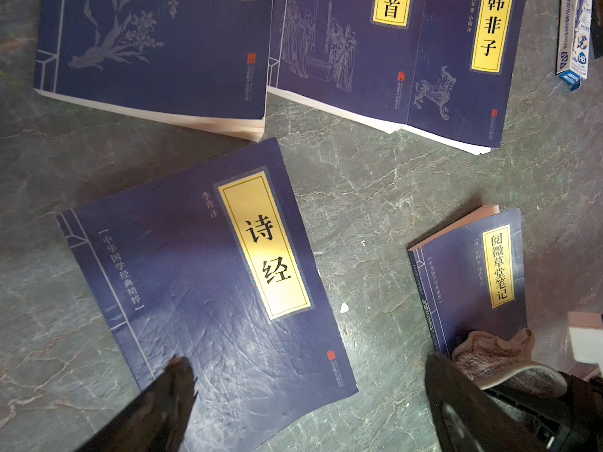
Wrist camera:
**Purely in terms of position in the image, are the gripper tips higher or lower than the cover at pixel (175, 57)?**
lower

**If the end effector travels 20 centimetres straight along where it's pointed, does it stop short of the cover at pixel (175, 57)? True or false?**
false

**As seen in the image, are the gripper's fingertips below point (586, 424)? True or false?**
false

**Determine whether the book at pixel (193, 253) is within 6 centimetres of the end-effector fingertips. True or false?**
false

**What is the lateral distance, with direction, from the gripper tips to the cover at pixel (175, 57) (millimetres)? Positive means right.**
-85

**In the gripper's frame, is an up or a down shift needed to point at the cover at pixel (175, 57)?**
up

